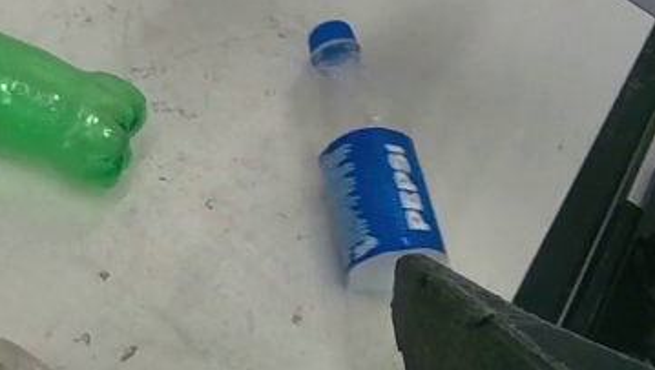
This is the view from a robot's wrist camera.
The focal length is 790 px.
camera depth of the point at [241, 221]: 18.1 in
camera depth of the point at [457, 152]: 21.6 in
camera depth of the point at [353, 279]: 17.5 in
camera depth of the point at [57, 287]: 15.6 in
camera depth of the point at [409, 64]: 22.6 in
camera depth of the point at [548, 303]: 20.0 in
